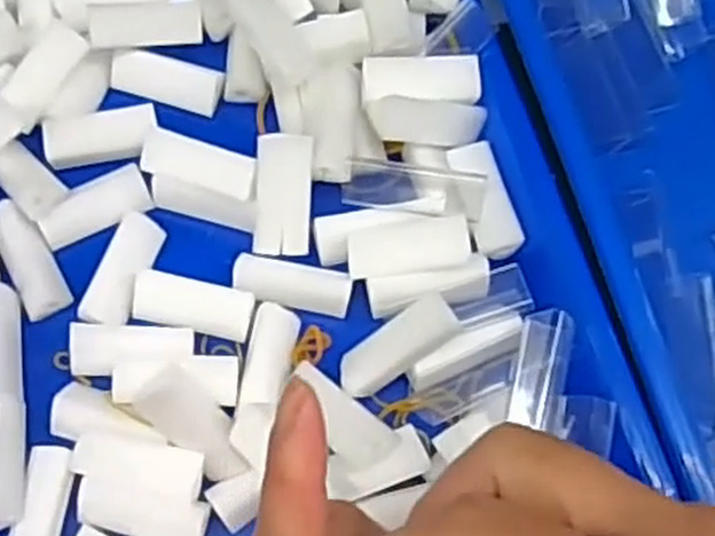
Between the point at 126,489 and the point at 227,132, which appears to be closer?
the point at 126,489

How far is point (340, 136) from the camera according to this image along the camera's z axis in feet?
1.157

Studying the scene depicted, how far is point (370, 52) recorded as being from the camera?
0.371 m

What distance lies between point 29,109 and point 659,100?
0.258 m

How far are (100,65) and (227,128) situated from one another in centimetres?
5.8

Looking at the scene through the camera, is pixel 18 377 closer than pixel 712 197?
Yes

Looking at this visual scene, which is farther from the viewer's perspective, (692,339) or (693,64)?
(693,64)

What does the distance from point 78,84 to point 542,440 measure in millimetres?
251

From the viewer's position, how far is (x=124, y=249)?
13.39 inches

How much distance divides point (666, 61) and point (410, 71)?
11.4 cm

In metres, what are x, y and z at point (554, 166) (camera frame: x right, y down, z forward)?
(0.075, -0.039, 0.353)

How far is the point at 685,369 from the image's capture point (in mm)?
332

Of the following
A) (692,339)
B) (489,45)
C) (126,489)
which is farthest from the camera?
(489,45)

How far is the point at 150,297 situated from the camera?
33.6 centimetres

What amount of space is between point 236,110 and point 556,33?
13.9 centimetres

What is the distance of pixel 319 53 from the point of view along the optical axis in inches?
14.62

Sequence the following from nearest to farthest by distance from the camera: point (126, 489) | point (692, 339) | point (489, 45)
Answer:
1. point (126, 489)
2. point (692, 339)
3. point (489, 45)

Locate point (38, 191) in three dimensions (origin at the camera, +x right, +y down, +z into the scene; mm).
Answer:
(-122, -29, 335)

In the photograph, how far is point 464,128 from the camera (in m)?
0.365

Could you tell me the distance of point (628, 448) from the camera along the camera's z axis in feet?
1.021

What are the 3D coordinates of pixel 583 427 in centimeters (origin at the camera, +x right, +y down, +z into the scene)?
(8.0, 5.7, 31.9)

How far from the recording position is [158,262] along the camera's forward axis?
0.351 m

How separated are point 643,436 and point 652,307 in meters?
0.051
